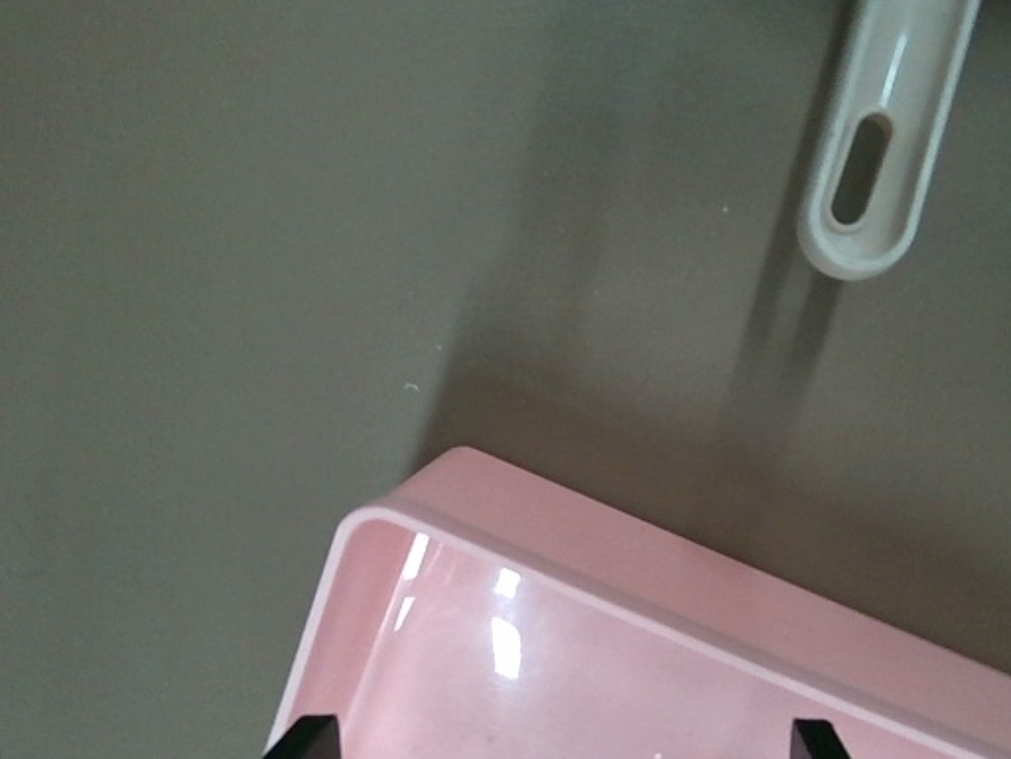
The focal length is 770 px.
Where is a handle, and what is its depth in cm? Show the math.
Pixel: (907, 38)
Edge pixels: (828, 114), (938, 144)
Size in the image = sqrt((938 - 828)^2 + (144 - 114)^2) = 114 px
Actual size ≈ 3.2 cm
Depth = focal length * actual size / size in the image = 770 * 3.2 / 114 = 21.6 cm
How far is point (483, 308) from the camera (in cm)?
31.0
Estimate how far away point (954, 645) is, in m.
0.347
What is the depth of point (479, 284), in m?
0.307
